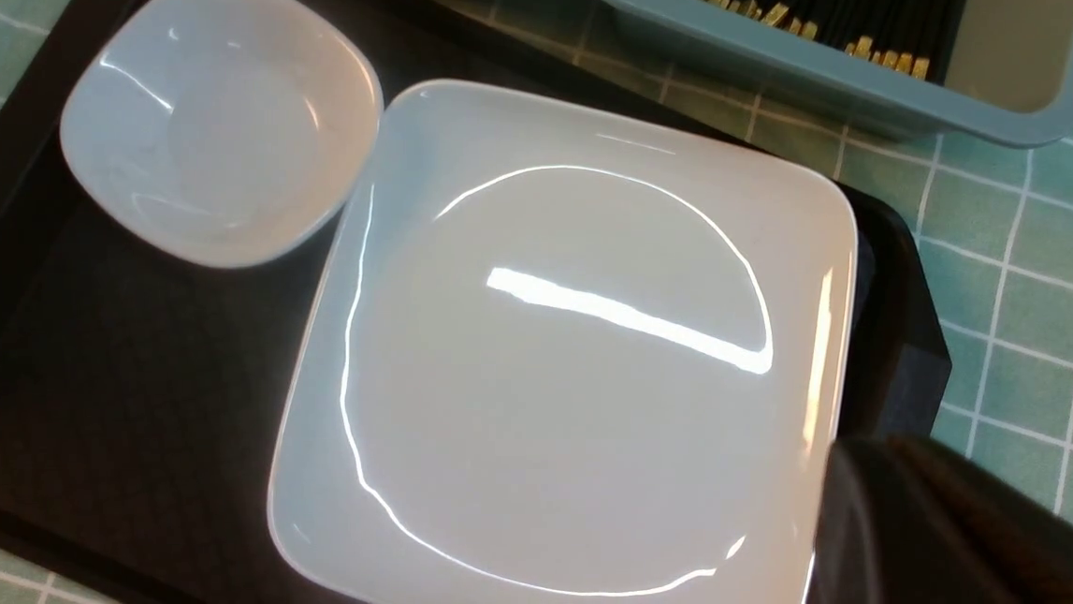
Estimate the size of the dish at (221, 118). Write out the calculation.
Real size ~ 12.6 cm
Opposite edges: (134, 232), (316, 14)
Size in pixels = sqrt((316 - 134)**2 + (232 - 14)**2) = 284 px
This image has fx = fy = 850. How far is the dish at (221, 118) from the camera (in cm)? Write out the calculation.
Distance = focal length * real size / size in pixels = 850 * 12.6 / 284 = 37.7 cm
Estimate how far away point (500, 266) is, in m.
0.40
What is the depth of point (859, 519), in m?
0.09
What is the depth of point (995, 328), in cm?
42.5
